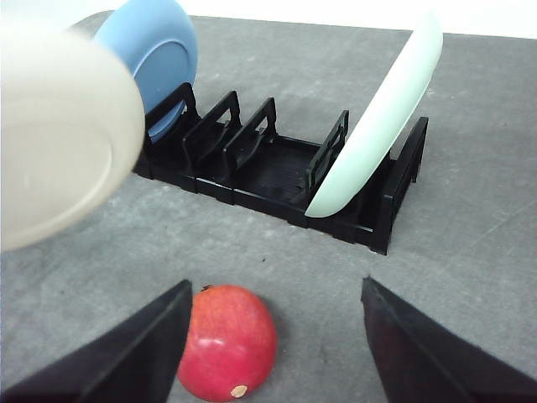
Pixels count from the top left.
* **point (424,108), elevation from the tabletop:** 0cm
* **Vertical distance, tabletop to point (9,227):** 13cm
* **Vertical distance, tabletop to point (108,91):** 18cm
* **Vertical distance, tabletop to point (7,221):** 14cm
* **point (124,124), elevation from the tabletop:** 15cm
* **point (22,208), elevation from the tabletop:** 14cm
